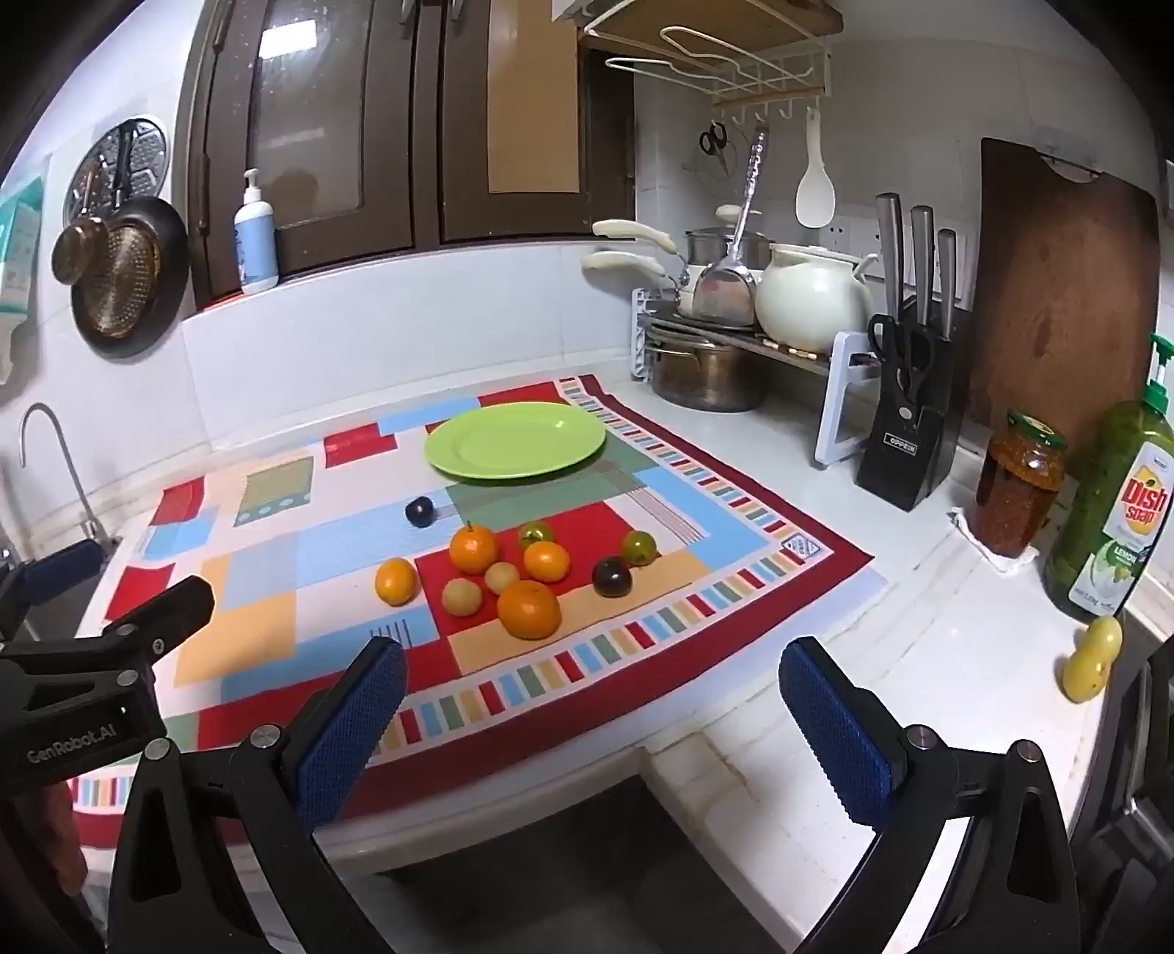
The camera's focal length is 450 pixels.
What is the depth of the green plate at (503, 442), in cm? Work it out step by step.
Physical size ≈ 21.9 cm
Edges: (424, 450), (605, 431)
Apparent size = √((605 - 424)² + (450 - 431)²) = 182 px
Distance from the camera = focal length × physical size / apparent size = 450 × 21.9 / 182 = 54.1 cm
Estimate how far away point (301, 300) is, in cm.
47.7
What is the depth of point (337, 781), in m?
0.07
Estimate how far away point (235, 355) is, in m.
0.46
